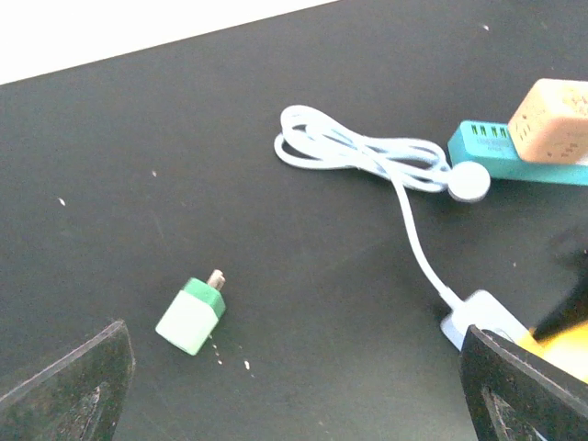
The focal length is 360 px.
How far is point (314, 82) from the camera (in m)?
0.440
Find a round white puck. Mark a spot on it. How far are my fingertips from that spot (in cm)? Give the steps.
Where the fingertips would meet: at (297, 347), depth: about 9.6 cm
Round white puck: at (469, 182), depth: about 34.2 cm
Forward = object depth - fingertip depth = 34.2 - 9.6 = 24.6 cm
Right of the fingertips: about 16.6 cm
Down from the fingertips: about -7.2 cm
Distance = sqrt(forward^2 + right^2 + down^2) = sqrt(24.6^2 + 16.6^2 + (-7.2)^2) = 30.5 cm
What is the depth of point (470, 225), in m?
0.351
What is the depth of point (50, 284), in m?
0.293
